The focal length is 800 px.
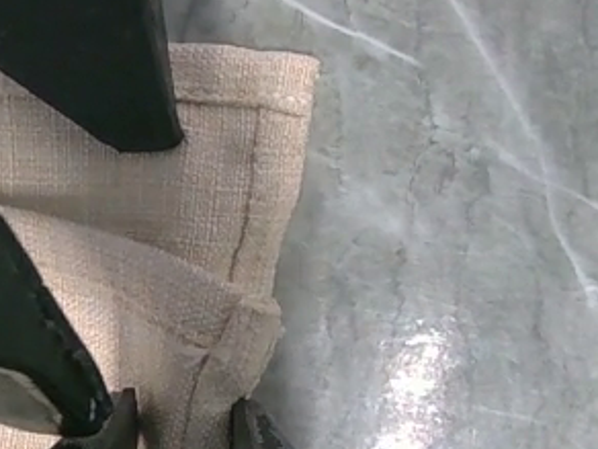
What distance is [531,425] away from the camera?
0.523 ft

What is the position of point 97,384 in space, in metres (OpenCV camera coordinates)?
(-0.027, 0.021, 0.105)

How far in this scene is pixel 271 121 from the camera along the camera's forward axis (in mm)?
151

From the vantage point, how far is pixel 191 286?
148 millimetres

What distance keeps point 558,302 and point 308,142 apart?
57 millimetres

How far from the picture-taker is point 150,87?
133 millimetres

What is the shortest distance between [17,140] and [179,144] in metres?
0.031

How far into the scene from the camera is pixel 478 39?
15.4cm

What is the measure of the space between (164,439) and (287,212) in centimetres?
5.0

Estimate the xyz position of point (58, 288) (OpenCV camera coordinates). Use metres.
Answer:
(-0.046, 0.012, 0.149)

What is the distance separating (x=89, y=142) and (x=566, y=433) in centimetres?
10.8

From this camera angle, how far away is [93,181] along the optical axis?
149 mm

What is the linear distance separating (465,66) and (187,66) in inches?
2.00

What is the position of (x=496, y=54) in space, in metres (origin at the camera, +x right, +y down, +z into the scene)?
(0.035, -0.030, 0.154)

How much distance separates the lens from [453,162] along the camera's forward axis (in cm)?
15.5

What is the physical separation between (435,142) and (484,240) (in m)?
0.021

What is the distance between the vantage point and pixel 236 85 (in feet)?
0.492

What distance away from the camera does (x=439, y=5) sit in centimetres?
15.3
